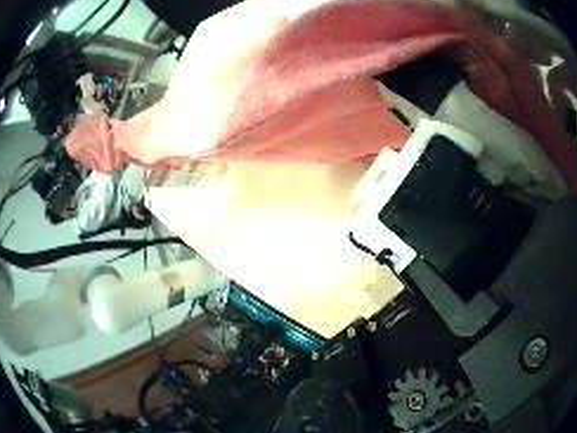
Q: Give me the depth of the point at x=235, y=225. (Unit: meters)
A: I'd estimate 0.349 m.
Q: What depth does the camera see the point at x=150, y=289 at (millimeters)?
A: Its depth is about 280 mm.
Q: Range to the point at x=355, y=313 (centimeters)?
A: 24.3 cm, roughly.
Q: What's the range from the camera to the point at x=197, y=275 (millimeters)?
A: Maybe 378 mm.
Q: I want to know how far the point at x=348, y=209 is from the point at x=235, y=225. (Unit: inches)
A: Approximately 8.7 in.
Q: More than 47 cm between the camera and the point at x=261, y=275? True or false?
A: False.
